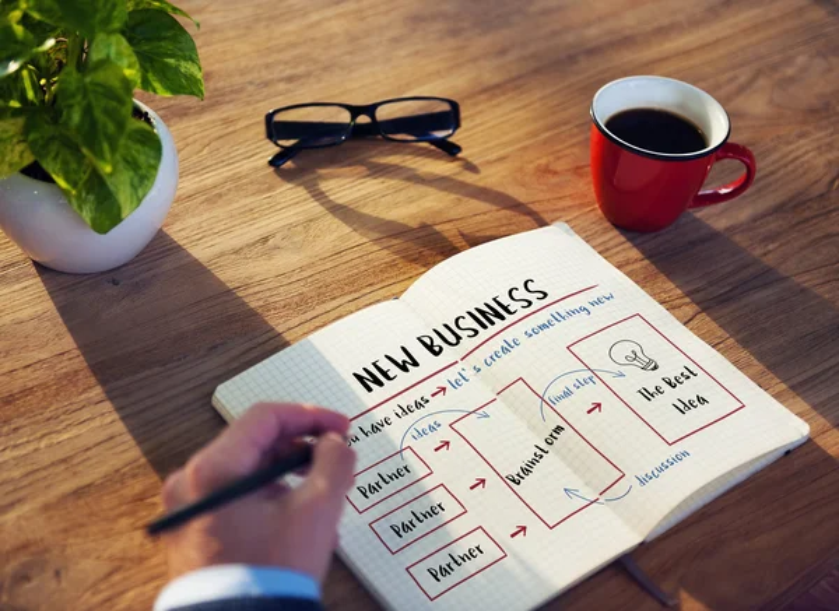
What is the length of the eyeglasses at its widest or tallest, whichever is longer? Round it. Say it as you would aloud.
Fourteen centimetres.
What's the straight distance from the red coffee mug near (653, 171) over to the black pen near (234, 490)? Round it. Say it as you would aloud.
Thirty-eight centimetres.
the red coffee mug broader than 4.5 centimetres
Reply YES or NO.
YES.
